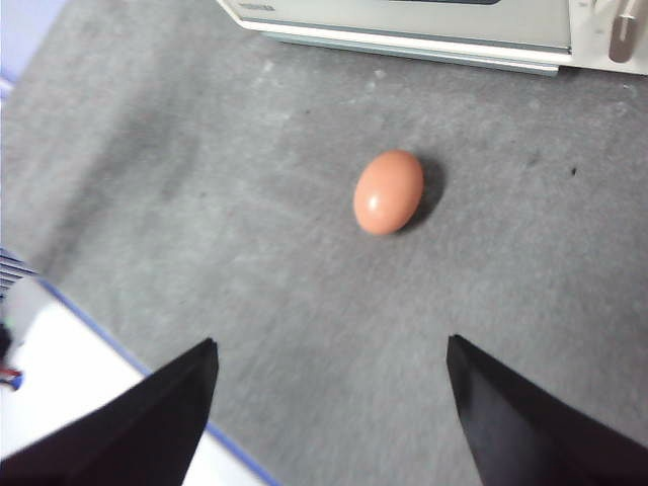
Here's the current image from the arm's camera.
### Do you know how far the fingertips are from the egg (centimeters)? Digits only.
17.8

